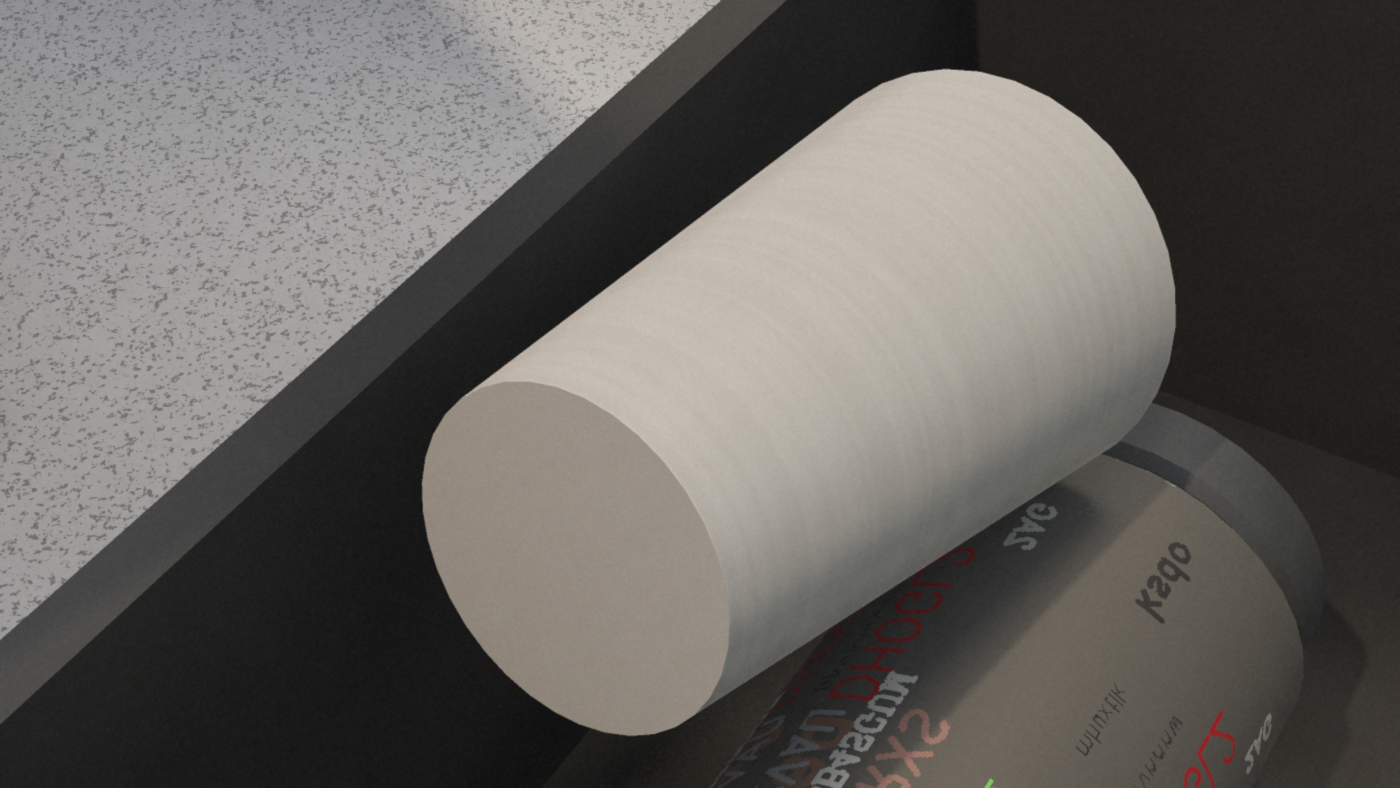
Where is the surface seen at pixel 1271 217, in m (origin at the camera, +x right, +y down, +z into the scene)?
(0.111, -0.034, 0.393)

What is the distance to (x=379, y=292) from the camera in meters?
0.473

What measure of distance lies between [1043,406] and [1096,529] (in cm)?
4.5

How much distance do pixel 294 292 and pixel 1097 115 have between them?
0.627ft

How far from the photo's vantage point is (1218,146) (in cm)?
39.0

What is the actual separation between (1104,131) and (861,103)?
0.114m

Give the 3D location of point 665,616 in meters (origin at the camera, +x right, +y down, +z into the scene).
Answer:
(-0.004, 0.026, 0.237)

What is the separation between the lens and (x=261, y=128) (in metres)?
0.523

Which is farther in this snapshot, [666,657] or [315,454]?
[315,454]

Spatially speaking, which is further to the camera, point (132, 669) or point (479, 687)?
point (479, 687)

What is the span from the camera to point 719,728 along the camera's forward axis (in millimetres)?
374

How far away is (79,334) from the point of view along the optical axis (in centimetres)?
46.6

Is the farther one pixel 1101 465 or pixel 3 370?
pixel 3 370

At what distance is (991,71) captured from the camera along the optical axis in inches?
16.11

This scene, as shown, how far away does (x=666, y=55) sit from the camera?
1.073ft

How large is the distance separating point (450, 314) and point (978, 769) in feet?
0.318

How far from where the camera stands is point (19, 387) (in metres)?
0.453
